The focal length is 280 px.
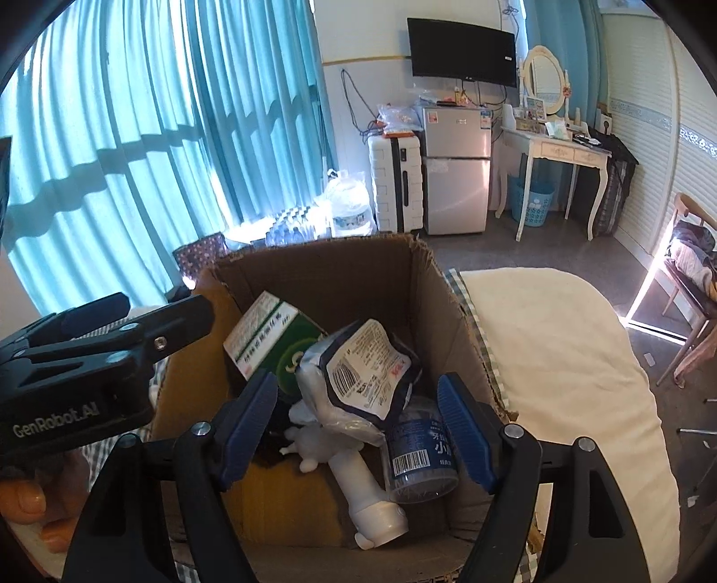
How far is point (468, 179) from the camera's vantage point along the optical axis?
140.2 centimetres

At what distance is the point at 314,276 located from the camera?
28.6 cm

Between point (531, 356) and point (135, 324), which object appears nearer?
point (135, 324)

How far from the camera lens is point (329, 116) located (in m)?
1.499

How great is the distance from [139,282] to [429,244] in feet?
5.315

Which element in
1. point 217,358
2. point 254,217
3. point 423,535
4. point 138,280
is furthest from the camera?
point 254,217

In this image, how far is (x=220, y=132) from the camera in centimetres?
153.0

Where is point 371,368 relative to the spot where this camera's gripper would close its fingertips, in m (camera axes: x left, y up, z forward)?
(-0.011, -0.019, 0.099)

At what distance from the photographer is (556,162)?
148.2 centimetres

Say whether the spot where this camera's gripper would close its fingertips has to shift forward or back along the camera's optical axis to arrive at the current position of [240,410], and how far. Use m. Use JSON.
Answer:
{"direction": "back", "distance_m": 0.043}

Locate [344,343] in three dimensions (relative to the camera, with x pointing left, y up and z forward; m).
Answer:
(0.011, -0.034, 0.226)

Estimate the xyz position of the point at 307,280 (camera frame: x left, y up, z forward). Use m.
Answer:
(0.053, 0.022, 0.290)

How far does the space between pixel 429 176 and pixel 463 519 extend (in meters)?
1.548

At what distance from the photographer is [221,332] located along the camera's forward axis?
0.871 feet

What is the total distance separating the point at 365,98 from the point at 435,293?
5.696 feet

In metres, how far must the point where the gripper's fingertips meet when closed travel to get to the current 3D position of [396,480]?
0.114

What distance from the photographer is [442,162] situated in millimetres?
1339

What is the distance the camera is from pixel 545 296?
0.367 metres

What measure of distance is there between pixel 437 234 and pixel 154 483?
5.795 ft

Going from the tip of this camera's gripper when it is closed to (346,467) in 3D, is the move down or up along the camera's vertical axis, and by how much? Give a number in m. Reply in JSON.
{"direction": "down", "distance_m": 0.113}

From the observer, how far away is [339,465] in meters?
0.224

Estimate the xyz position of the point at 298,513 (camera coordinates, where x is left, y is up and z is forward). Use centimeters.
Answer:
(5.8, -20.6, 20.8)

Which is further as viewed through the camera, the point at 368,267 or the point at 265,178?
the point at 265,178

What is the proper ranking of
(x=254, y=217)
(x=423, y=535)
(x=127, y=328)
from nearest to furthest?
(x=127, y=328)
(x=423, y=535)
(x=254, y=217)

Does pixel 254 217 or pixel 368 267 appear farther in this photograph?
pixel 254 217

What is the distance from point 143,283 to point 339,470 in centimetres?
137.5

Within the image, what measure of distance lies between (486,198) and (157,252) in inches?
76.25
